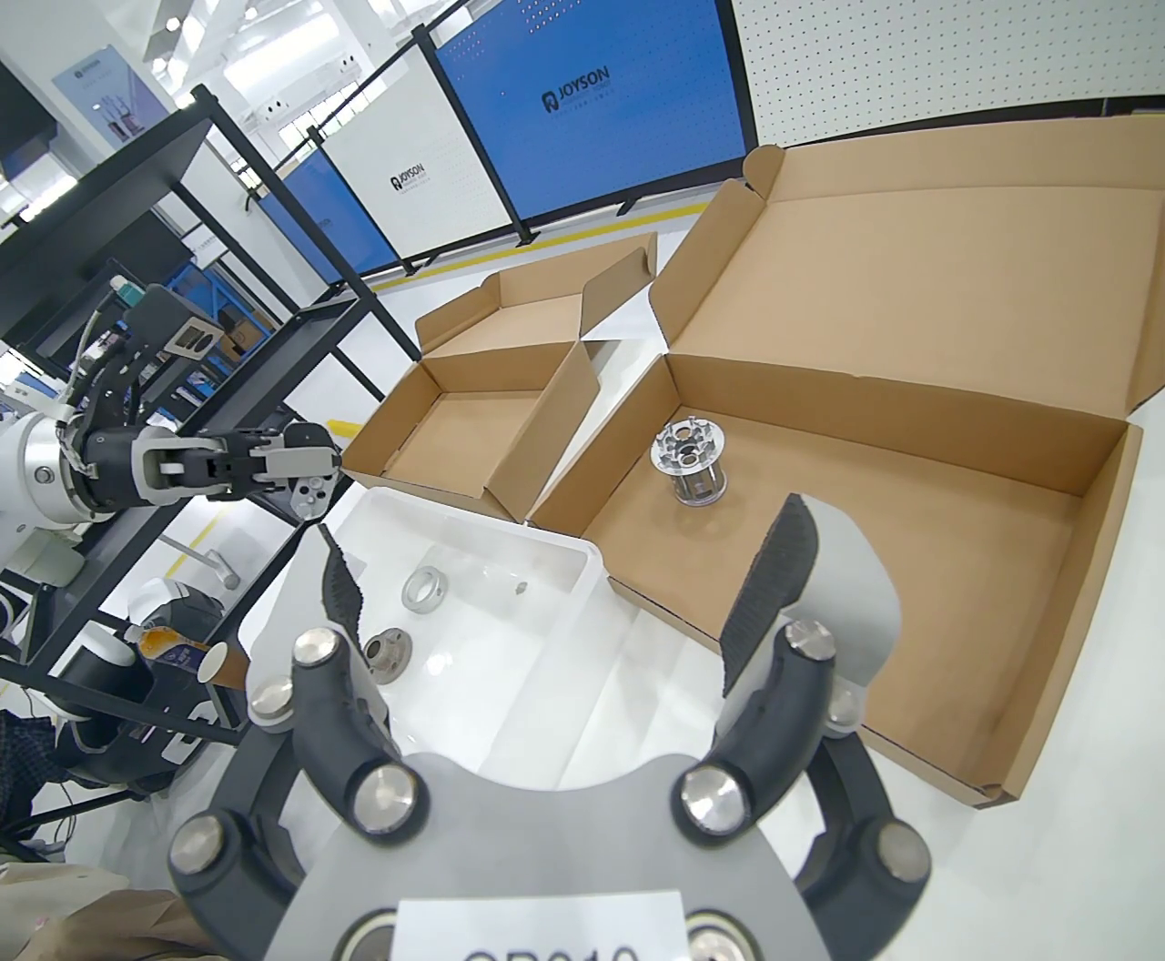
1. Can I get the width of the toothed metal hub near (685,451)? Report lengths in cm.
4.9 cm
